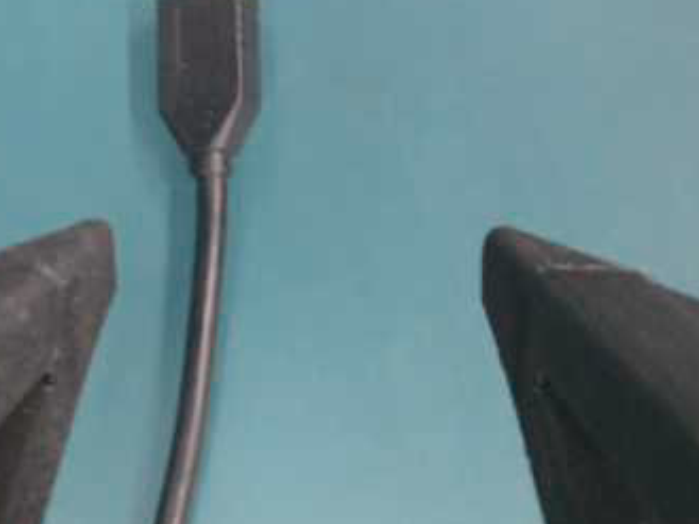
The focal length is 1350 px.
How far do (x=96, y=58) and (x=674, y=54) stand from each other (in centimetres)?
9.9

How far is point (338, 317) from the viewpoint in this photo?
22.8cm

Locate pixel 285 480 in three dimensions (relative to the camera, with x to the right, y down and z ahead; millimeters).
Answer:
(-11, 37, 229)

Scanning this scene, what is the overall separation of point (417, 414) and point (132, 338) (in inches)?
1.95

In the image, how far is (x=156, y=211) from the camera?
0.231m

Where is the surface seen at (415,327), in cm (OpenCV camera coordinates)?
(1.1, 1.1, 22.7)

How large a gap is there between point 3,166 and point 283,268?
5.2 cm

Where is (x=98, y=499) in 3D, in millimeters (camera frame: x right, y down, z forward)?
(-42, 40, 230)

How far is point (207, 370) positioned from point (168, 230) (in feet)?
0.082

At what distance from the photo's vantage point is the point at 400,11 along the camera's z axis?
0.230 metres

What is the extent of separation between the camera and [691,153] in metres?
0.230

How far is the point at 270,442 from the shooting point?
22.9cm

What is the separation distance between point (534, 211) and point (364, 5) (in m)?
0.045

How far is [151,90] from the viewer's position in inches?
9.17

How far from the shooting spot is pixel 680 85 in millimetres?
230

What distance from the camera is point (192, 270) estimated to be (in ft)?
0.760

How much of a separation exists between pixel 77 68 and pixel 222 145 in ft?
0.099

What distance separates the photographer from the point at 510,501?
0.748ft
